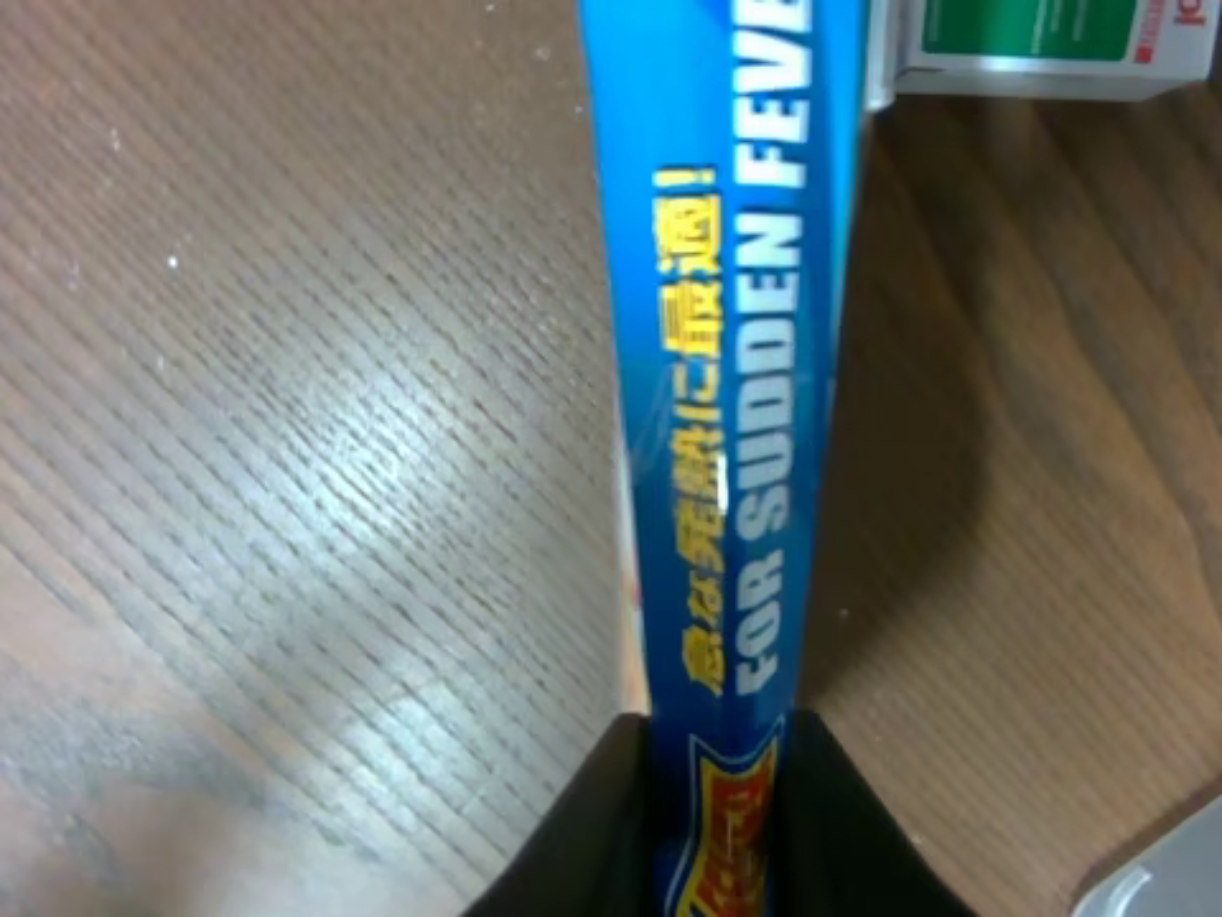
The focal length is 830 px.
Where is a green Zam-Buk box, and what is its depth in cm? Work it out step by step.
Pixel: (1034, 49)
Edge pixels: (897, 50), (1213, 50)
Size in the image = 1213 - 897 = 316 px
Physical size ≈ 5.2 cm
Distance from the camera = focal length × physical size / size in the image = 830 × 5.2 / 316 = 13.7 cm
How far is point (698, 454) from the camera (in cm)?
6.9
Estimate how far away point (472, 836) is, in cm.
20.4
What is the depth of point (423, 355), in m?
0.173
